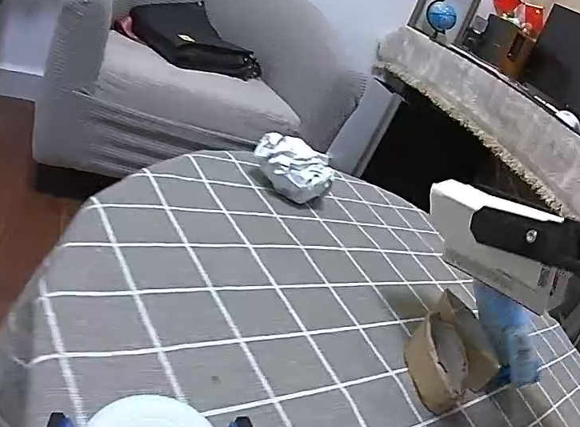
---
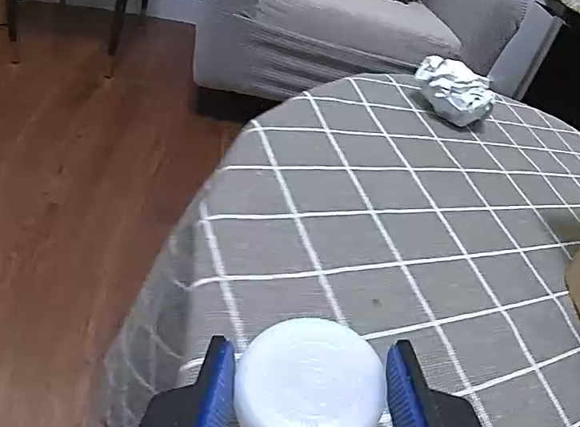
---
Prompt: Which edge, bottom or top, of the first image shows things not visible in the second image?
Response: top

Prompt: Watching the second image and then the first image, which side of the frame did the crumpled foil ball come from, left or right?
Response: right

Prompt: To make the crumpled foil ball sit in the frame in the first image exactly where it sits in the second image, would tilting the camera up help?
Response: no

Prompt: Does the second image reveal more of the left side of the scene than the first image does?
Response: yes

